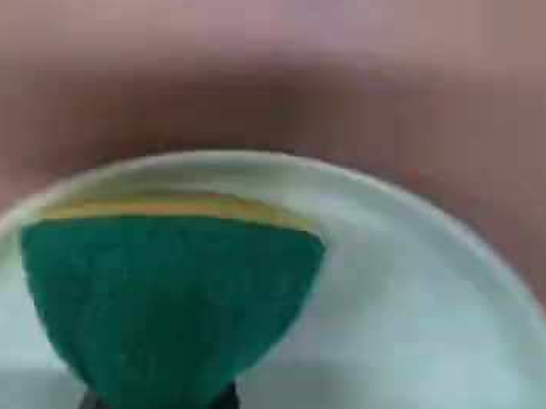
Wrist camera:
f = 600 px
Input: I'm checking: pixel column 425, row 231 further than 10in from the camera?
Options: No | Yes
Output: No
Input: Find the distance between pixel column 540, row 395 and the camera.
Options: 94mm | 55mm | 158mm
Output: 158mm
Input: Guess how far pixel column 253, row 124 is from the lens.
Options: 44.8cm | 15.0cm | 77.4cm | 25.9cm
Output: 15.0cm
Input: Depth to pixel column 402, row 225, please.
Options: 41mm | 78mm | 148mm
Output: 148mm
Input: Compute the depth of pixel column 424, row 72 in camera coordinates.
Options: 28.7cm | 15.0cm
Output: 15.0cm
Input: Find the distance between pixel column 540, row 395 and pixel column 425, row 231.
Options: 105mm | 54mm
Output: 54mm
